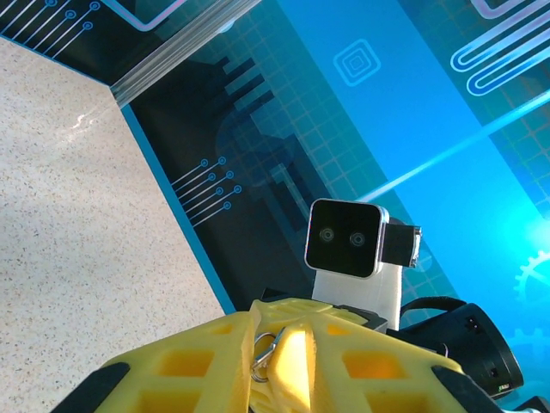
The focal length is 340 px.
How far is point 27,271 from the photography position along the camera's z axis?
0.361m

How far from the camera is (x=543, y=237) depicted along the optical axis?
586 mm

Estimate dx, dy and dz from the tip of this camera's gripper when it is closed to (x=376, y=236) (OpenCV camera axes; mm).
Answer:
(55, -18, 91)

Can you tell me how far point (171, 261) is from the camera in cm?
60.4

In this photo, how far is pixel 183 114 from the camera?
77.2 cm

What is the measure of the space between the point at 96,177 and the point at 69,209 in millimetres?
102

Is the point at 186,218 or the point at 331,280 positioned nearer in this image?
the point at 331,280

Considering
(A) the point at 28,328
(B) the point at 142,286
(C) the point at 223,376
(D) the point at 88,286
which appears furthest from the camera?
(B) the point at 142,286

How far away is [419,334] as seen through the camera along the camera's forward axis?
229mm

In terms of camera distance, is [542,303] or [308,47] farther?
[308,47]

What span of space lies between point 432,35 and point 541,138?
271 millimetres

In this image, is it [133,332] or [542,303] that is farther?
[542,303]

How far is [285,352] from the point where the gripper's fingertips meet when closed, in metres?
0.017

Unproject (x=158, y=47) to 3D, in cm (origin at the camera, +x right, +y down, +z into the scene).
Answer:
(-26.2, -35.5, 74.7)

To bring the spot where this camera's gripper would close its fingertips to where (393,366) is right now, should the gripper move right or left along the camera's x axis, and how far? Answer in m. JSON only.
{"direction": "right", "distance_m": 0.022}

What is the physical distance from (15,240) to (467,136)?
0.714 meters

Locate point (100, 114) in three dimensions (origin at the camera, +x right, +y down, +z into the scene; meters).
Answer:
(-0.343, -0.179, 0.652)

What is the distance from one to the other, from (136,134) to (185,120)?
0.115m

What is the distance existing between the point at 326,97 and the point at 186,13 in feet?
1.141

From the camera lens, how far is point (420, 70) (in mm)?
640

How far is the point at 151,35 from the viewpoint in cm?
70.7

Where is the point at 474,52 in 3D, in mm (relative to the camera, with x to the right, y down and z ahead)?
(371, -286, 614)

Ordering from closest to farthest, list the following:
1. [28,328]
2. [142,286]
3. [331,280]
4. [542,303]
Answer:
[331,280] < [28,328] < [142,286] < [542,303]

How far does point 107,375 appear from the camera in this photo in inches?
2.34

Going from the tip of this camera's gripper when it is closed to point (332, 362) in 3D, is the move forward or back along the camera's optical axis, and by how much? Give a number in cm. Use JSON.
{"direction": "back", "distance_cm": 2.9}

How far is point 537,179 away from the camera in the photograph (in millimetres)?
588

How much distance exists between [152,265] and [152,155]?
32.3cm
